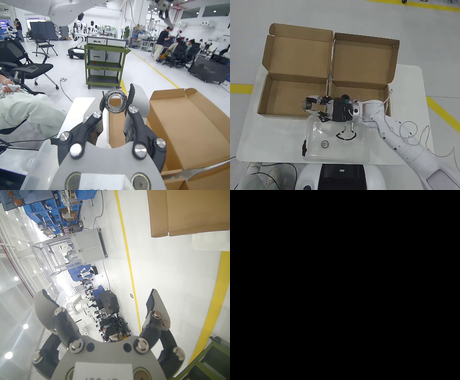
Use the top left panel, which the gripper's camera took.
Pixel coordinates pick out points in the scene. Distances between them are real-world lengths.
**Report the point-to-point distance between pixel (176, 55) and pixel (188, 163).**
Approximately 4.2 m.

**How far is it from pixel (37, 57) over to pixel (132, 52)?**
Straight line: 4.1 m.

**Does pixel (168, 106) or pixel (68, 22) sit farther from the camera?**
Pixel (168, 106), it's more distant.

